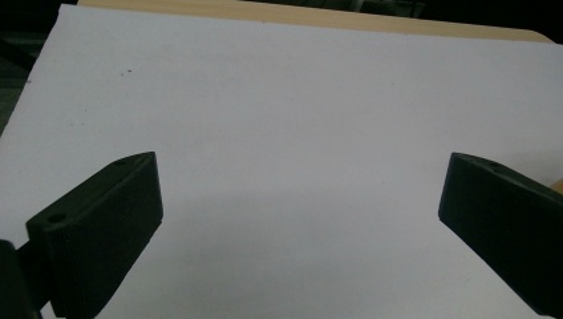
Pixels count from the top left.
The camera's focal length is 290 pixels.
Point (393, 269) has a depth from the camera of 7 inches.
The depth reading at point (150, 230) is 3 inches.
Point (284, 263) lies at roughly 6 inches from the camera.
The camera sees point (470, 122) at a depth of 11 inches.
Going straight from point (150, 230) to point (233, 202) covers 4 inches.
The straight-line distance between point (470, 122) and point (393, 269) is 8 inches.
